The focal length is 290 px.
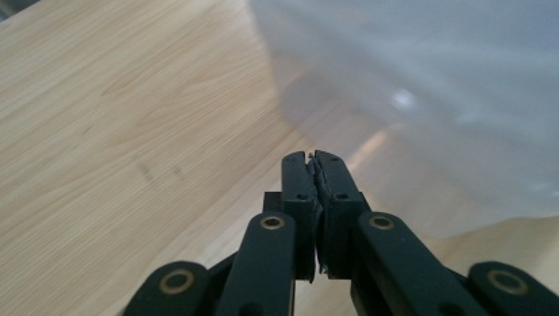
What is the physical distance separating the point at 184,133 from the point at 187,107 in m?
0.027

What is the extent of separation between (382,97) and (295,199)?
199 millimetres

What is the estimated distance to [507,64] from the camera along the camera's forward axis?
0.255 meters

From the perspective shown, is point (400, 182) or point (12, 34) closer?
point (400, 182)

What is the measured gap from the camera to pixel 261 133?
0.806ft

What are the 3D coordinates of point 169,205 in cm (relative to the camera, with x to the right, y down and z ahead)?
(-8.4, 3.7, 22.5)

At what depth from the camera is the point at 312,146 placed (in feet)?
0.779

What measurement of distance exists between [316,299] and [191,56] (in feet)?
0.801

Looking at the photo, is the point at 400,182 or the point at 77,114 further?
the point at 77,114

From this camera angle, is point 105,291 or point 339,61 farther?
point 339,61

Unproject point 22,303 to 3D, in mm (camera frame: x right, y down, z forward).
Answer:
(-179, 101, 202)

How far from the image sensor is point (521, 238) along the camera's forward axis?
0.196 metres

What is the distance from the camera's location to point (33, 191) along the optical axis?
0.784ft

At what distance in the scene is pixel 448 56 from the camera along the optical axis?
0.866 feet

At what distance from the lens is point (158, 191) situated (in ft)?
0.757

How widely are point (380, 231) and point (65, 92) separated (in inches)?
12.78

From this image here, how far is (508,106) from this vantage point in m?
0.238
